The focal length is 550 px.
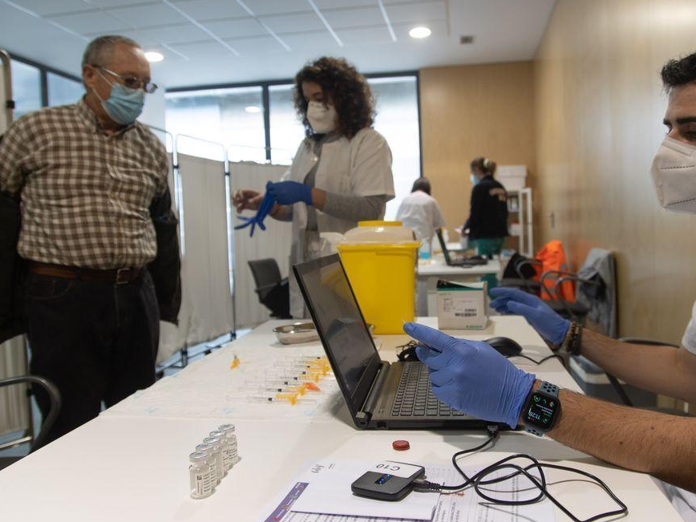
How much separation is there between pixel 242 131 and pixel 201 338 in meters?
3.55

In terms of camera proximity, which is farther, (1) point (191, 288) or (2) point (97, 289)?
(1) point (191, 288)

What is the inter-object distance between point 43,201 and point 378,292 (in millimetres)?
1114

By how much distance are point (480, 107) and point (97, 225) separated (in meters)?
5.63

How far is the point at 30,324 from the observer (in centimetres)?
184

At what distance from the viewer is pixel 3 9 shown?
4.58 metres

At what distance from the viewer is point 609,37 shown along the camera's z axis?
10.1 ft

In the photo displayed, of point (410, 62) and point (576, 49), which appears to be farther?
point (410, 62)

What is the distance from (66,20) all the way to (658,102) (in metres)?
4.74

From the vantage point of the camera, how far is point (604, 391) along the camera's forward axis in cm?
263

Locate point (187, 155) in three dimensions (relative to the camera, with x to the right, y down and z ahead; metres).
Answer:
(-1.21, -0.80, 4.22)

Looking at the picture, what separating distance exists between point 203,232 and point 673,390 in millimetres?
3825

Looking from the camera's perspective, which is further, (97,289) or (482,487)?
(97,289)

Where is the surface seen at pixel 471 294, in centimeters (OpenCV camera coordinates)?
(37, 10, 160)

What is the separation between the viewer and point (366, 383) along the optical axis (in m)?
1.07

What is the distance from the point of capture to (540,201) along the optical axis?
6475 mm

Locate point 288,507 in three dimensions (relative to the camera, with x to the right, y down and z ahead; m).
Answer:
(-0.07, 0.30, 0.67)

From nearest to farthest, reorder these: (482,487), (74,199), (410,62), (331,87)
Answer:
1. (482,487)
2. (74,199)
3. (331,87)
4. (410,62)

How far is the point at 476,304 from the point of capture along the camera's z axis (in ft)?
5.26

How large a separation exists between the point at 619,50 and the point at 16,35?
508cm

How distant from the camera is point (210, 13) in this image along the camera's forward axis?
15.6ft

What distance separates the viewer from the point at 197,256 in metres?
4.41

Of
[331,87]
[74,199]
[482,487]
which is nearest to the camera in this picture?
[482,487]
